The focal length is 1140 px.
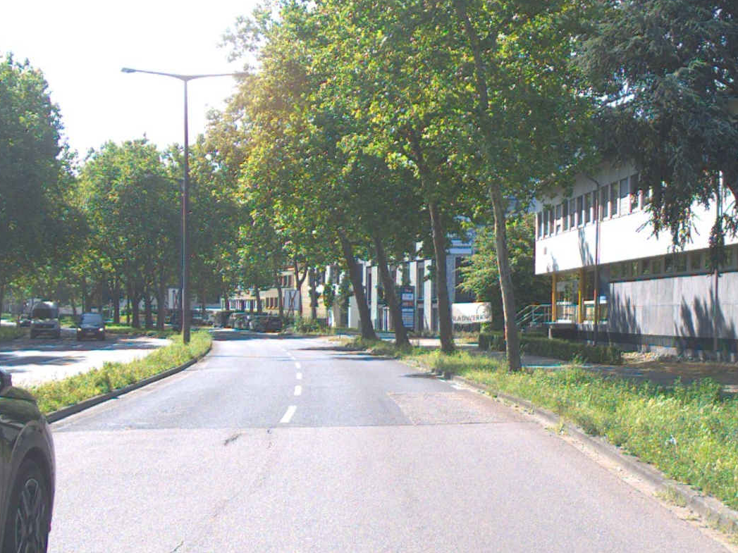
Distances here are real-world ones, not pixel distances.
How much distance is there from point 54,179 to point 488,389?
172ft

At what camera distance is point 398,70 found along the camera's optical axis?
82.9 feet

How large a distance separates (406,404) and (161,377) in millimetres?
11476

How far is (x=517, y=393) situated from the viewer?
1958 cm

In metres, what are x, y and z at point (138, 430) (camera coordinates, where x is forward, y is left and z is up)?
(15.05, 3.03, -1.93)

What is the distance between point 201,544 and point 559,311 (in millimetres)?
67573

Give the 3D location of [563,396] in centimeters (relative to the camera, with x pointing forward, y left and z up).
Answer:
(1653, -286, -168)

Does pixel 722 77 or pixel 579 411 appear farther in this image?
pixel 722 77

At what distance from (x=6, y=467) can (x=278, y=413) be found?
11.6m

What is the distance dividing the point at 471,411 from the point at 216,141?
4509 centimetres

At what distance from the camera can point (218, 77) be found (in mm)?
48722

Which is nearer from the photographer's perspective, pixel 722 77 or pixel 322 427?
pixel 322 427

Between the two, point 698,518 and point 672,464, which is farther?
point 672,464

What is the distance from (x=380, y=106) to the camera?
2692 centimetres

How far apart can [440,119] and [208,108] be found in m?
37.1

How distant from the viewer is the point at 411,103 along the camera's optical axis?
26310 millimetres

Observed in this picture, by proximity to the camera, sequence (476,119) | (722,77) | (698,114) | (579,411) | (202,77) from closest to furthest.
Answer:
(579,411) → (476,119) → (698,114) → (722,77) → (202,77)

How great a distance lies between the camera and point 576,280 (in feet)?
198

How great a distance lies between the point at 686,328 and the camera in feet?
140

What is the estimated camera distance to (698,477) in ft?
30.0

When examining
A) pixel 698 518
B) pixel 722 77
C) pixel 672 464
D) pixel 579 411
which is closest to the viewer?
pixel 698 518

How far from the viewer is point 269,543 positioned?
7.56 m

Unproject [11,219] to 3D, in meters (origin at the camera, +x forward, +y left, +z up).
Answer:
(65.55, 20.17, 3.06)
